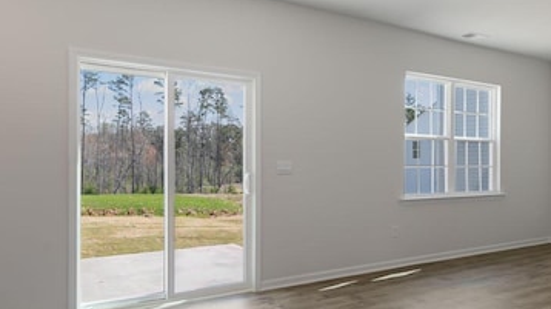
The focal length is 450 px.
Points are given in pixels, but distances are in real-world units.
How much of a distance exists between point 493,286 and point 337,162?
1.99 metres

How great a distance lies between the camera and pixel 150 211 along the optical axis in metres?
4.00

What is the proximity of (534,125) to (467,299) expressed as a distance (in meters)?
3.91

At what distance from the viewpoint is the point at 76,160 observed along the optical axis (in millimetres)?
3627

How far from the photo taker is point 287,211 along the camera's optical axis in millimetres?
4465

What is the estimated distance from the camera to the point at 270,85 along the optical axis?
445 cm

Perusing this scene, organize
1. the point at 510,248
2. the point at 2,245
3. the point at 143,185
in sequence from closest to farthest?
the point at 2,245, the point at 143,185, the point at 510,248

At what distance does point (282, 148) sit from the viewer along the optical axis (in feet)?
14.7

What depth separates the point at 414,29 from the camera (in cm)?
542

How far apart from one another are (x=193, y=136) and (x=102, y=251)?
1233 millimetres

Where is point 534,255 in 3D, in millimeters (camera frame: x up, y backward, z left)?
(-1342, -5685, -3433)

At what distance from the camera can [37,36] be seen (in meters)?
3.52

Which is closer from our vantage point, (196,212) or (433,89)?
(196,212)

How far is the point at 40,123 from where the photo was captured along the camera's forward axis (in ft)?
11.6

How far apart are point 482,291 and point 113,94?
148 inches

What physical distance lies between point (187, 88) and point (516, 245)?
5.14 metres

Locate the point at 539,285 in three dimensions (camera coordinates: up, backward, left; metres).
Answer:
(-1.31, -4.29, -2.65)

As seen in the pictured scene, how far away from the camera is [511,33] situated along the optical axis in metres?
5.37

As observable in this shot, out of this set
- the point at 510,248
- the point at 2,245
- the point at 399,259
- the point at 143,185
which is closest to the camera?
the point at 2,245

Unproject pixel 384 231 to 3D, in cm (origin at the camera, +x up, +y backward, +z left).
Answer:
(-88, -510, -125)

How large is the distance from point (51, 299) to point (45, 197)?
761 millimetres

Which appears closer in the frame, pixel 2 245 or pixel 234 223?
pixel 2 245
